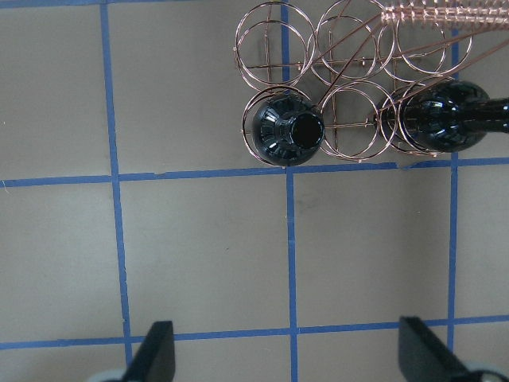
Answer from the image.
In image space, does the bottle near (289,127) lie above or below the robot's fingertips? above
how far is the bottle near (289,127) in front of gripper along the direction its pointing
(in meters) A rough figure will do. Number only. 0.12
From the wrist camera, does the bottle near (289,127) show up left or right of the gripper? right
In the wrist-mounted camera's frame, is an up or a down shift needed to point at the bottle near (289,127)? up
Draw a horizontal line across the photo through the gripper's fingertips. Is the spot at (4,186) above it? yes
